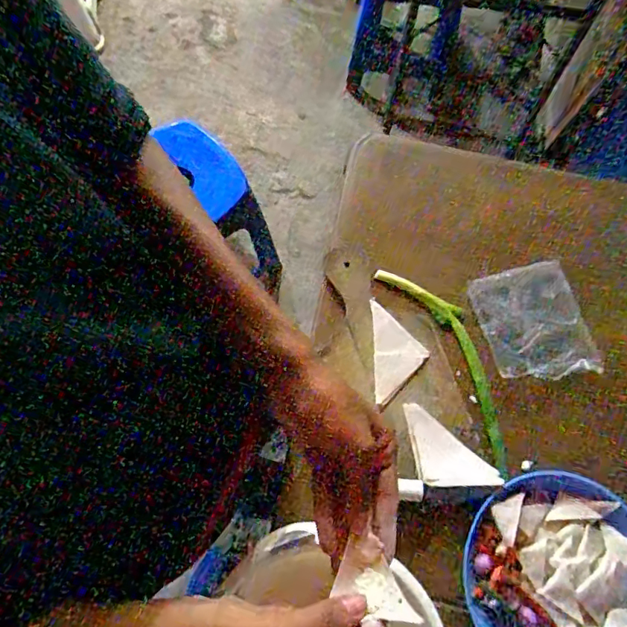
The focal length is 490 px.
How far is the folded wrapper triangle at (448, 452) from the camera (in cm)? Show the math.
Edges: (403, 404), (501, 485)
True size ≈ 15.1 cm
Apparent size = √((501 − 403)² + (485 − 404)²) = 127 px
Depth = focal length × true size ÷ apparent size = 490 × 15.1 ÷ 127 = 58.3 cm
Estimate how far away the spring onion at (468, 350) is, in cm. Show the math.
Edges: (375, 270), (506, 472)
True size ≈ 31.3 cm
Apparent size = √((506 − 375)² + (472 − 270)²) = 241 px
Depth = focal length × true size ÷ apparent size = 490 × 31.3 ÷ 241 = 63.6 cm
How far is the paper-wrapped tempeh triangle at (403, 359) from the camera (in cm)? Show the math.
Edges: (373, 298), (378, 405)
True size ≈ 13.9 cm
Apparent size = √((378 − 373)² + (405 − 298)²) = 107 px
Depth = focal length × true size ÷ apparent size = 490 × 13.9 ÷ 107 = 63.7 cm
